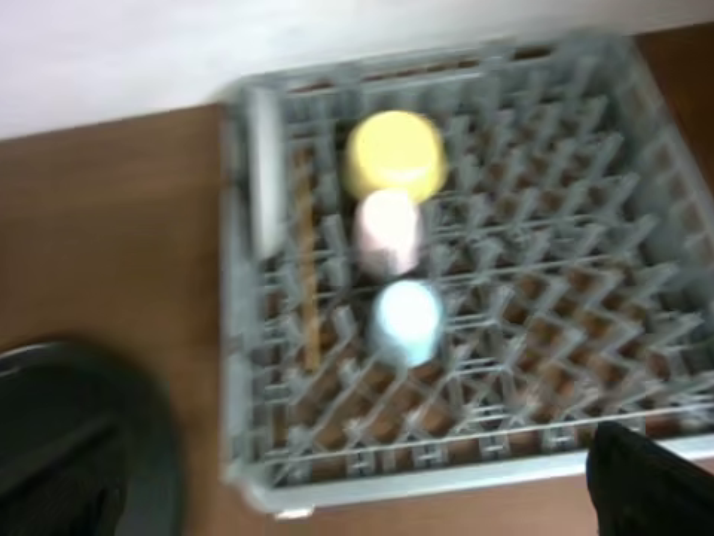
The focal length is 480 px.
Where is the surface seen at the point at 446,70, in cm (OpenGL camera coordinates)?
(11.8, 25.9, -63.2)

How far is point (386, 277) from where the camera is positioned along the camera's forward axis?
21.95 inches

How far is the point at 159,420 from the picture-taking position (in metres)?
0.524

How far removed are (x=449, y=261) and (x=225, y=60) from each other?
16.29 inches

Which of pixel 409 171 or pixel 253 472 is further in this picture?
pixel 409 171

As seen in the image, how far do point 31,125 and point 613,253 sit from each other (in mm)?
819

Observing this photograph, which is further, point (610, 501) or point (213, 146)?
point (213, 146)

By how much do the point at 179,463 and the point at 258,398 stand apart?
0.106 m

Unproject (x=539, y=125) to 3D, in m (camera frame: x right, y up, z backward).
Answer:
(0.243, 0.190, -0.642)

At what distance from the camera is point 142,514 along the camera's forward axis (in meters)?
0.487

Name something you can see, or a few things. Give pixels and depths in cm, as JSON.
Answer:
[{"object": "bowl", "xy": [394, 154], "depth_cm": 53.6}, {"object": "rack", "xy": [658, 268], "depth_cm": 53.9}]

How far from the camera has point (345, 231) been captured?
1.967 ft

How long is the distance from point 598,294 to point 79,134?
0.744 m

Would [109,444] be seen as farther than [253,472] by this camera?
No

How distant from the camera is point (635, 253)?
56.1 centimetres

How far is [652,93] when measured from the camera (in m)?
0.547

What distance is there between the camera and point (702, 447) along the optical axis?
1.476 feet

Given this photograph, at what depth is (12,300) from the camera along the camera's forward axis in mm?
608
